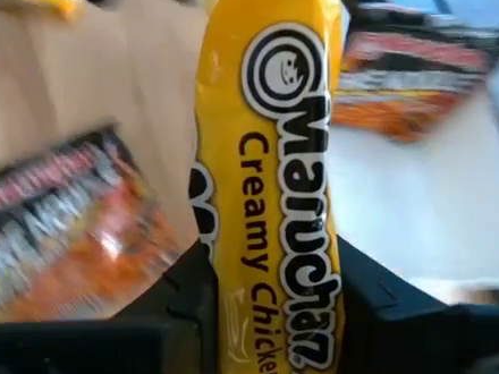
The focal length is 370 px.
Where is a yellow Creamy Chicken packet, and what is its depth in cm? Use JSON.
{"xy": [271, 47], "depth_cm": 6.5}
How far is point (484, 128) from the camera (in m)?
0.286
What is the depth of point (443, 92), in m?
0.287
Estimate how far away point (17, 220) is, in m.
0.225
